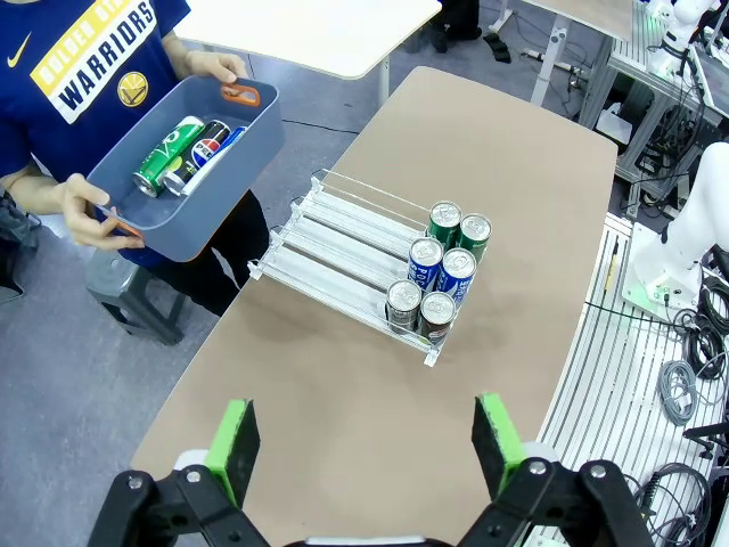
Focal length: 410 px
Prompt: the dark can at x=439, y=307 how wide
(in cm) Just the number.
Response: 4.9

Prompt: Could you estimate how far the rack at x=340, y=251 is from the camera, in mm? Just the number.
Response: 776

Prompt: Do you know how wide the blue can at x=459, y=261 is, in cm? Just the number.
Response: 5.1

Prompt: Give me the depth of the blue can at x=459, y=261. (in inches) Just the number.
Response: 23.8

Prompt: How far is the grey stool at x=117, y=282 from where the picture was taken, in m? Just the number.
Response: 1.302

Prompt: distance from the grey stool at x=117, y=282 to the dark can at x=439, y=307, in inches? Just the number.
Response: 48.4

